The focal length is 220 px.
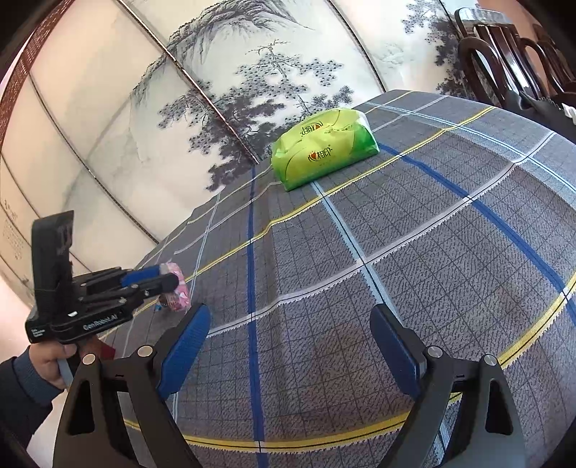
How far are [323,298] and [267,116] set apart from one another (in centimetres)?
57.7

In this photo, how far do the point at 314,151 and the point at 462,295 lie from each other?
0.222 metres

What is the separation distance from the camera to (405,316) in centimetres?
11.3

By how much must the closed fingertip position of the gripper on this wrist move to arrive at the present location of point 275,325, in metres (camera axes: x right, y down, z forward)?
(-0.012, 0.026, 0.031)

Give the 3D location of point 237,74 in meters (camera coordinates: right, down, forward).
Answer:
(-0.143, -0.466, 0.468)

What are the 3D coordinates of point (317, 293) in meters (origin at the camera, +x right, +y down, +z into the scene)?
(0.021, 0.037, 0.162)

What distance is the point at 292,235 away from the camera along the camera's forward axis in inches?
8.93

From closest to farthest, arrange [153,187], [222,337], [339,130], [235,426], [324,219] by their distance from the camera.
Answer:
[235,426], [222,337], [324,219], [339,130], [153,187]

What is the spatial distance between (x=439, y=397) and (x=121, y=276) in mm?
277

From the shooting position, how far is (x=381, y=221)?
173 mm

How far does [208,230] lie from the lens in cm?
38.4

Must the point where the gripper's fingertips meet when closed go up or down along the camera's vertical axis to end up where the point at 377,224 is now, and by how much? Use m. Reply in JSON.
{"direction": "up", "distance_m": 0.052}

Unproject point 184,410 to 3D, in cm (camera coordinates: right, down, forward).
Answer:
(-9.6, 15.3, 14.3)

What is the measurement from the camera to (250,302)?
0.648ft

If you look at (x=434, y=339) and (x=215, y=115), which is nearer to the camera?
(x=434, y=339)

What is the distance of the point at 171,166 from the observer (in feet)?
1.955

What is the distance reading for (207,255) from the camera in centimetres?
32.0

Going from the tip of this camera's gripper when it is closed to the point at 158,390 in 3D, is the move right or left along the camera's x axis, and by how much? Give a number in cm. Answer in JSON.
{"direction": "left", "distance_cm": 4.4}

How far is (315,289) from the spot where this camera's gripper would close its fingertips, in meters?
0.042

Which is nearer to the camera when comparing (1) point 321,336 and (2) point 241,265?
(1) point 321,336

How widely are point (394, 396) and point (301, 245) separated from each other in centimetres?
15.4

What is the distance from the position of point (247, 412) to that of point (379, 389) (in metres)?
0.092

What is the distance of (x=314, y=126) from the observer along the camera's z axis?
26.7cm

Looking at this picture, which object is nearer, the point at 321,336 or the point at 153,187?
the point at 321,336

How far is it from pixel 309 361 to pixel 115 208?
872 millimetres

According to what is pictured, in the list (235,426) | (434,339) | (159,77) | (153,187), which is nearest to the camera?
(434,339)

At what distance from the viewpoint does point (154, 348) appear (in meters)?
0.068
